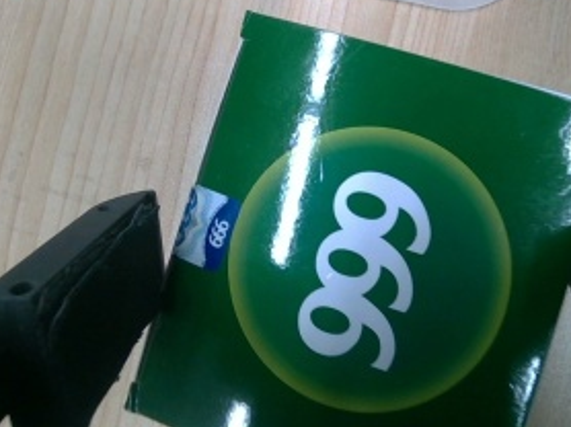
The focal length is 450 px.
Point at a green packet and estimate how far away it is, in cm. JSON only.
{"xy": [378, 239], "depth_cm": 8.6}
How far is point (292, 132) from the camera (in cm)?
8.9
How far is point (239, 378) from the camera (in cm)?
8.7
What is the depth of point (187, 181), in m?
0.168
